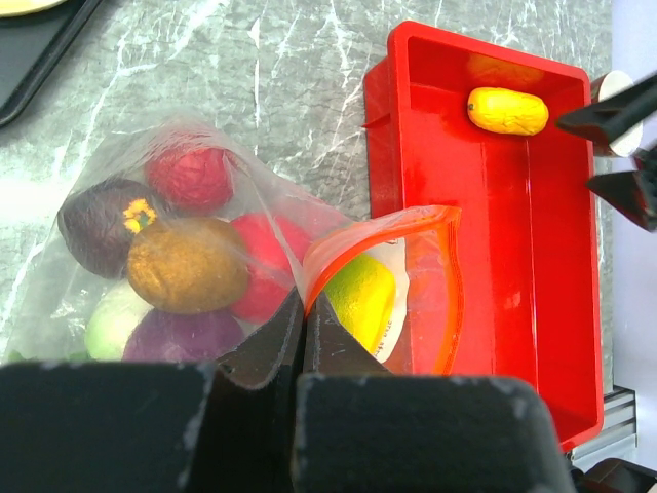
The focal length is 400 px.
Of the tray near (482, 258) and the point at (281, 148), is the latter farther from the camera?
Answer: No.
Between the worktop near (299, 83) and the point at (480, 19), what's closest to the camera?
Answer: The worktop near (299, 83).
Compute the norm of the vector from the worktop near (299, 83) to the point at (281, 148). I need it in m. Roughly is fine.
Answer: About 0.07 metres.
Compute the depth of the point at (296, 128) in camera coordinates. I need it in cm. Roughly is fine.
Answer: About 38 centimetres.
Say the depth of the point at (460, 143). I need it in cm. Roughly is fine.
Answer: About 47 centimetres.
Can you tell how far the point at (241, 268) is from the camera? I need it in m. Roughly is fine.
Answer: About 0.24 metres.
